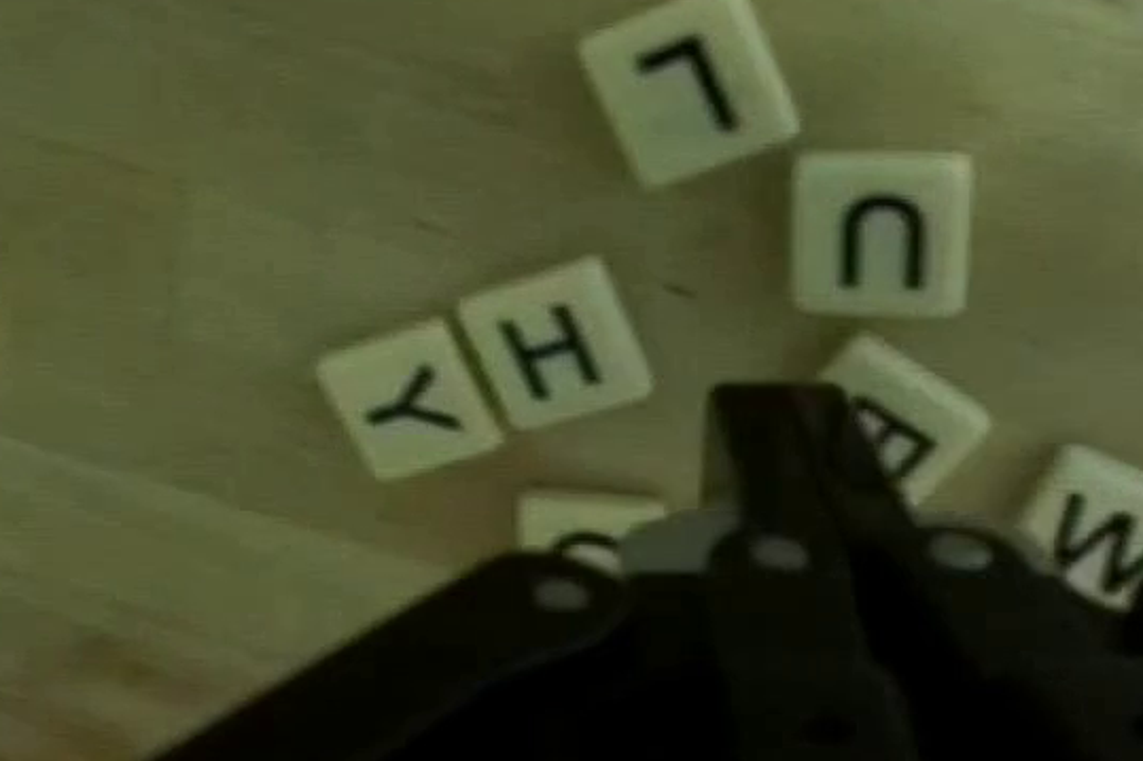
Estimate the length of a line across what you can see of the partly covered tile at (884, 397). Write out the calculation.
True size ≈ 2.0 cm
Opposite edges: (838, 354), (959, 467)
Apparent size = √((959 - 838)² + (467 - 354)²) = 166 px
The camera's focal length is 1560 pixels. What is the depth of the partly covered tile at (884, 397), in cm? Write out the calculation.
Distance = focal length × true size / apparent size = 1560 × 2.0 / 166 = 18.8 cm
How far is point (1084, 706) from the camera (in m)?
0.099
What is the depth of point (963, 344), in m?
0.176
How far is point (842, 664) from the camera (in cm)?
10.5
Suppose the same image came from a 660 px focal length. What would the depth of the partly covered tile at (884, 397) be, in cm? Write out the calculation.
Distance = focal length × true size / apparent size = 660 × 2.0 / 166 = 8.0 cm
